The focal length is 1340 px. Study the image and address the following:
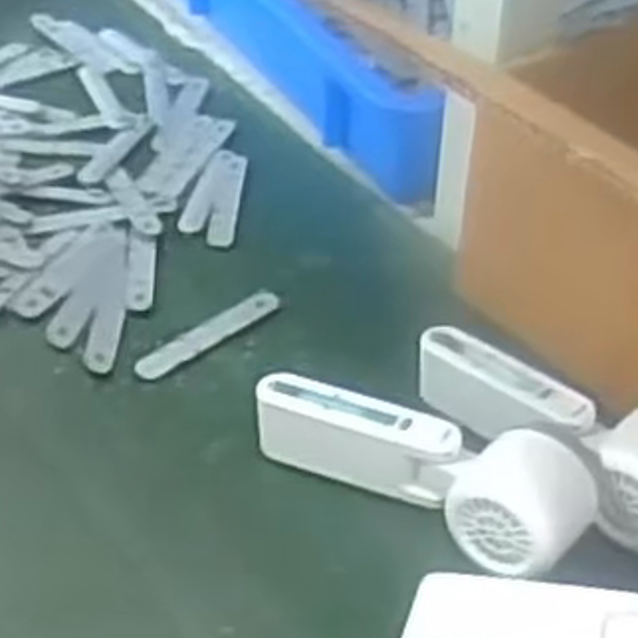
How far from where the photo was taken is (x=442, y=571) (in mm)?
583

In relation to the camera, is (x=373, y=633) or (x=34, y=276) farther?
(x=34, y=276)

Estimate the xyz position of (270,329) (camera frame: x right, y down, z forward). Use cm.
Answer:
(-2.6, 0.7, 74.5)

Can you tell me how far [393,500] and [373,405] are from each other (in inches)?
1.82

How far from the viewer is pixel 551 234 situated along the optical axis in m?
0.654

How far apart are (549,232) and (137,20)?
49.4 centimetres

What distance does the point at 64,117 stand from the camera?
913mm

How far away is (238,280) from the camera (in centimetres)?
77.9

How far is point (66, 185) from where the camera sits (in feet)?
2.772

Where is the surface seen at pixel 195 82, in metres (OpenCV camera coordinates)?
(-0.084, -0.162, 0.961)

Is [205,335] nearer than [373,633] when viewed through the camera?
No

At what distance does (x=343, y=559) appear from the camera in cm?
60.7

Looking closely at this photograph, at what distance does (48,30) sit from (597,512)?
603 millimetres

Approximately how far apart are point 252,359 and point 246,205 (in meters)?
0.152

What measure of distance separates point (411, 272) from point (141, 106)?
264 mm

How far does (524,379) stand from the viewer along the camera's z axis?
0.654 meters

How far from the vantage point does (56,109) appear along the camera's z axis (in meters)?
0.922

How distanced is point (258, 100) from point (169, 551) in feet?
1.375

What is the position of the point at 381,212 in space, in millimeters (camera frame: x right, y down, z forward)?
(39, -64, 827)

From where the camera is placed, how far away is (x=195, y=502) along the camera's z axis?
0.637 metres
